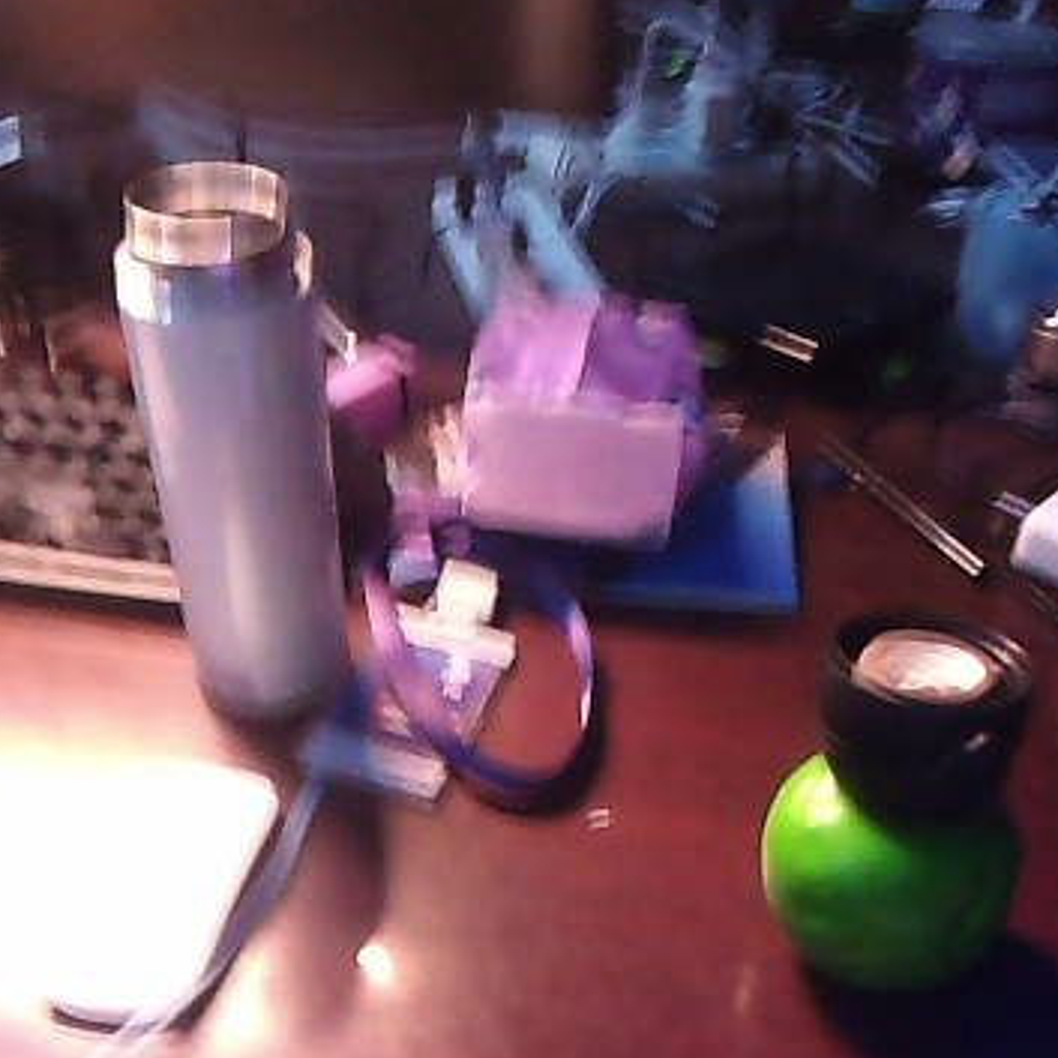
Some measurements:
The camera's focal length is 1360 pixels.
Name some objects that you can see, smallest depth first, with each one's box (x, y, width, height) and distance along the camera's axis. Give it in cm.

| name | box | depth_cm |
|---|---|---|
| silver metal tumbler | [114, 162, 234, 557] | 45.2 |
| pink box | [462, 294, 245, 254] | 59.2 |
| purple wristband | [360, 554, 239, 258] | 61.5 |
| blue book | [587, 444, 213, 170] | 64.9 |
| metal pen | [821, 435, 165, 143] | 65.7 |

